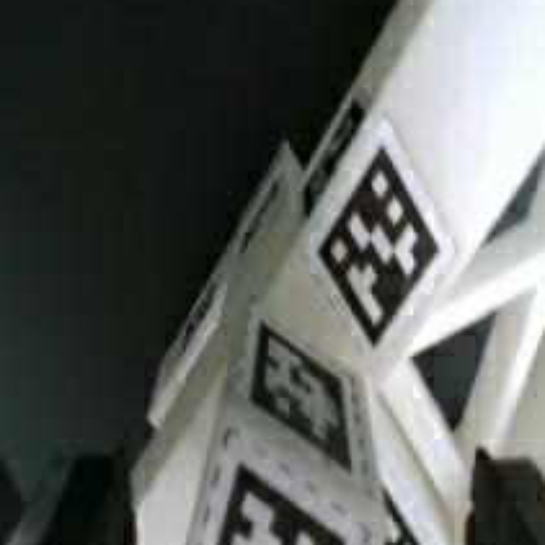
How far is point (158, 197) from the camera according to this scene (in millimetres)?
199

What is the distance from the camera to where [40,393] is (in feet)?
0.729

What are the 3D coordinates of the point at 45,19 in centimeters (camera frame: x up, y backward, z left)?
(6.5, -18.5, 10.3)

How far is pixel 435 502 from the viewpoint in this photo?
112 millimetres

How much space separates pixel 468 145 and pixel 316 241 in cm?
3.5

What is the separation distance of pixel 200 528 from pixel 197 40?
0.143 metres

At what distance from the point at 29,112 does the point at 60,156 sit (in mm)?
17

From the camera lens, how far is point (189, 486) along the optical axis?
0.362 feet

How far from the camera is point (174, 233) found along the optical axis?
202 mm

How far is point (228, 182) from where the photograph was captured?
196 mm

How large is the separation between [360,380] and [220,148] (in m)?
0.119

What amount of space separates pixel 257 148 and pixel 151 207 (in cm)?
5.5

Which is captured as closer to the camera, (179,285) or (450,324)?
(450,324)

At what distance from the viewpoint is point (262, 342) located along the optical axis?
85mm

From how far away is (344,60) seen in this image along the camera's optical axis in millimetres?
184

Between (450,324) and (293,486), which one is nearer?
(293,486)

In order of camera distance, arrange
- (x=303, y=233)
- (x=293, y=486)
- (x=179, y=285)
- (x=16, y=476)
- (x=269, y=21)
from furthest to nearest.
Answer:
1. (x=16, y=476)
2. (x=179, y=285)
3. (x=269, y=21)
4. (x=303, y=233)
5. (x=293, y=486)

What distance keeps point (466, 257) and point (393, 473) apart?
1.42 inches

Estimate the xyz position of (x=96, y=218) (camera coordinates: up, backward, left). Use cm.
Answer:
(1.5, -20.2, 8.7)

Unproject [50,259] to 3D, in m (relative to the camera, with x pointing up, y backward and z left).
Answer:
(0.004, -0.207, 0.112)

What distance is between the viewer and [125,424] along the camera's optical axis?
8.81 inches

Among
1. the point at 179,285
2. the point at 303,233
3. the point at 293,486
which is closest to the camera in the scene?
the point at 293,486

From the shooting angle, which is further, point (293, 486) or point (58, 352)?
point (58, 352)
